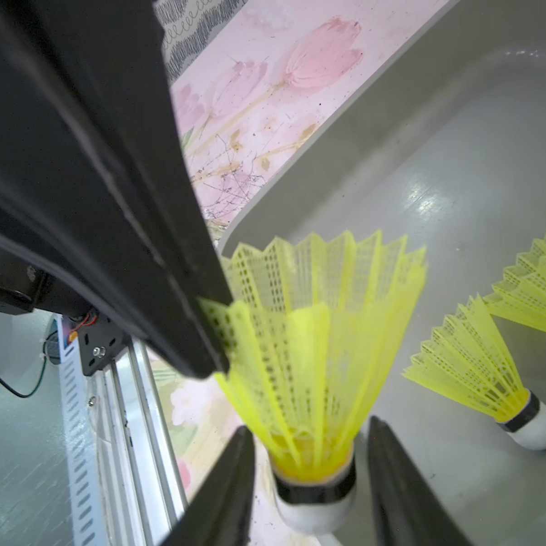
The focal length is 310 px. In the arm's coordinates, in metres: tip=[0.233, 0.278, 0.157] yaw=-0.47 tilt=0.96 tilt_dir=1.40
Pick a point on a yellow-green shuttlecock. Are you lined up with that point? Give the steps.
Yellow-green shuttlecock: at (462, 365)
Going straight down, the gripper lands at: (309, 441)
Offset right in the image ≈ 0.052 m
Offset up in the image ≈ 0.032 m
Image right, in the arm's axes = (cos(yaw), sin(yaw)) = (cos(-0.47), sin(-0.47)) = (0.892, -0.453)
Image up, in the arm's axes = (-sin(yaw), cos(yaw)) = (0.453, 0.892)
Move = offset right × image right + offset up × image up = 0.052 × (0.892, -0.453) + 0.032 × (0.453, 0.892) = (0.061, 0.005) m
Target = tip + move = (0.233, 0.278) + (0.061, 0.005) = (0.294, 0.283) m
Length of the move = √(0.061² + 0.005²) = 0.061 m
Lined up (within 0.02 m)? 0.061 ≥ 0.02, so no
